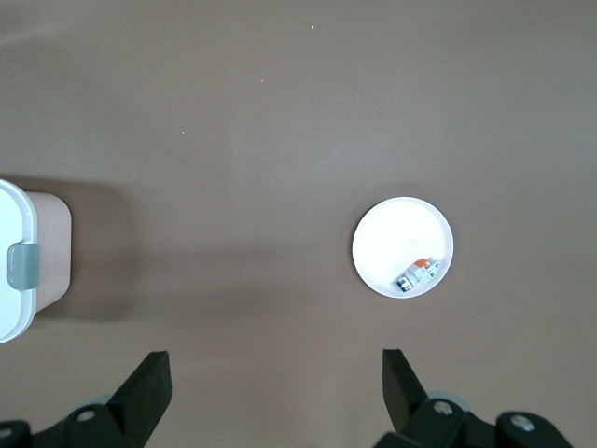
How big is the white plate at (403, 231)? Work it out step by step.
Physical span ≈ 18.3 cm
Opposite edges: (402, 197), (402, 298)
Apparent span = 298 - 197 = 101 px
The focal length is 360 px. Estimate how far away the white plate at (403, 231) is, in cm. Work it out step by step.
Distance = focal length * physical span / apparent span = 360 * 18.3 / 101 = 65.2 cm
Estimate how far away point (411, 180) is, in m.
0.656
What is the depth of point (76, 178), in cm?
64.1
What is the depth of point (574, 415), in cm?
70.3
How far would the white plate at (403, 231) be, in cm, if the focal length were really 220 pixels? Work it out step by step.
Distance = focal length * physical span / apparent span = 220 * 18.3 / 101 = 39.9 cm
